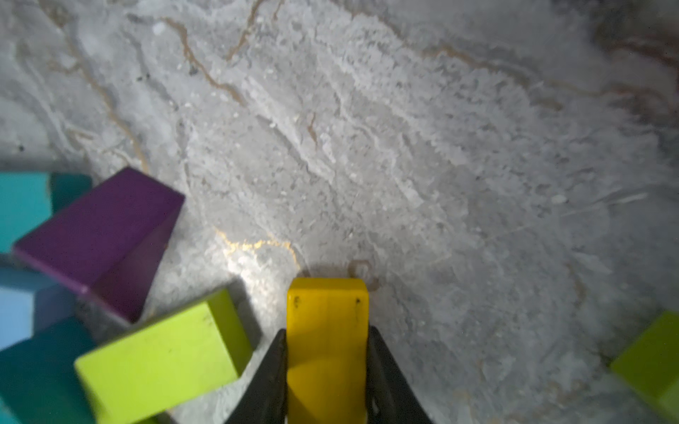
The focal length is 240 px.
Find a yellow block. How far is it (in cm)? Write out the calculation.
Position in the image: (326, 304)
Opposite edges: (287, 350), (366, 350)
Apparent size = 366 - 287 = 79 px
True size ≈ 2.8 cm
Distance = focal length · true size / apparent size = 240 · 2.8 / 79 = 8.5 cm
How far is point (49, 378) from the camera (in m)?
0.09
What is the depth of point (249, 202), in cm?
9.6
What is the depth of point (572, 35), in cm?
8.8
